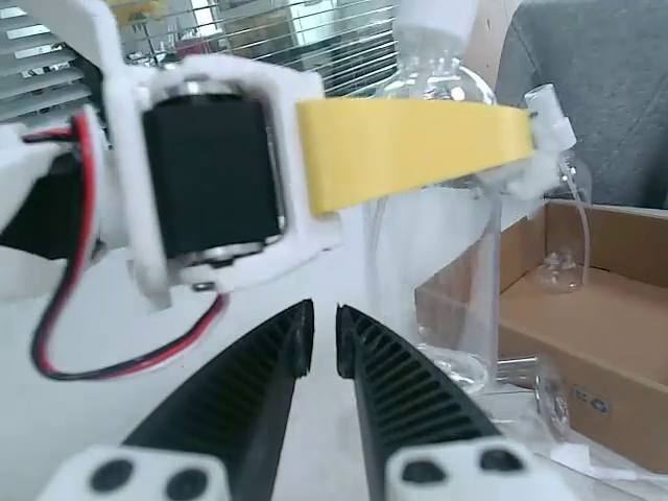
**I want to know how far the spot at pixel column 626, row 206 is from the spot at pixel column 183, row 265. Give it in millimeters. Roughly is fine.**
468

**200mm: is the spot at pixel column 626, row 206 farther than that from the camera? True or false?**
True.

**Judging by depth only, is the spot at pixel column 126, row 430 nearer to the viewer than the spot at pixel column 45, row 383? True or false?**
True.

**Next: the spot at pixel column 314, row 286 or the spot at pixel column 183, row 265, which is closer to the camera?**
spot at pixel column 183, row 265

